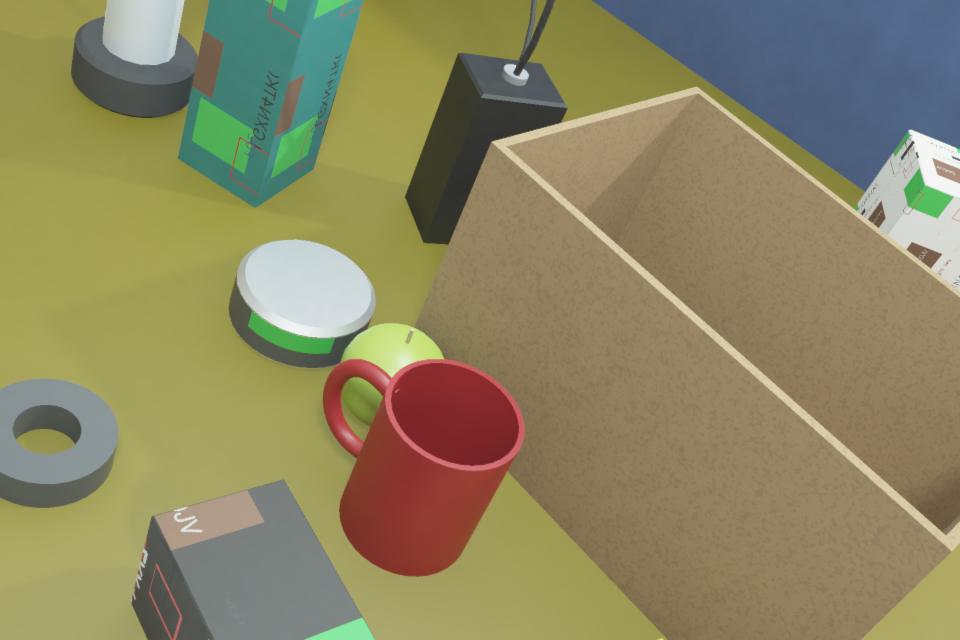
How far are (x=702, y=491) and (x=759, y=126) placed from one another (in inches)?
25.25

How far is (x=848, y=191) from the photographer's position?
42.67 inches

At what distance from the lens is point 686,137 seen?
2.439 ft

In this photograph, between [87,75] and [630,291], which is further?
[87,75]

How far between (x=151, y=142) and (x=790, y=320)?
0.450 meters

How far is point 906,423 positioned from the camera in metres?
0.695

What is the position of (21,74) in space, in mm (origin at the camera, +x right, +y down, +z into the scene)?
(-320, -171, 784)

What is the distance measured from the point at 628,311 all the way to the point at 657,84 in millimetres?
599

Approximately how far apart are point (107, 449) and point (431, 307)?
20.5cm

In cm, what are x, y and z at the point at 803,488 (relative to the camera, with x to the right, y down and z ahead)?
(15.2, 7.9, 52.6)

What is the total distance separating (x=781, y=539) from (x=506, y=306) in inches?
7.59

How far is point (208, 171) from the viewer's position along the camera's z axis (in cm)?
76.6

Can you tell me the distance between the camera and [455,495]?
0.546 m

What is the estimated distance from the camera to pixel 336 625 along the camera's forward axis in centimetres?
47.3

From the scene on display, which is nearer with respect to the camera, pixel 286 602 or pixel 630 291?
pixel 286 602

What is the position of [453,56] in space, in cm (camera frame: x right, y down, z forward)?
(-2.4, -23.8, 101.3)

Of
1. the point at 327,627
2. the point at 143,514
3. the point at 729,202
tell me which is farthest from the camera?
the point at 729,202

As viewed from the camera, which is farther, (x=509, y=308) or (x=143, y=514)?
(x=509, y=308)

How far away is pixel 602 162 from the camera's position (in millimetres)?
698

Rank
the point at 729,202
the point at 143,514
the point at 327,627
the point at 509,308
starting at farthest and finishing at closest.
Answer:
1. the point at 729,202
2. the point at 509,308
3. the point at 143,514
4. the point at 327,627

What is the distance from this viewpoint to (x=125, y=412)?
604mm

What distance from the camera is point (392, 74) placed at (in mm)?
954

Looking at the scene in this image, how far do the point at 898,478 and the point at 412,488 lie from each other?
34.0 centimetres
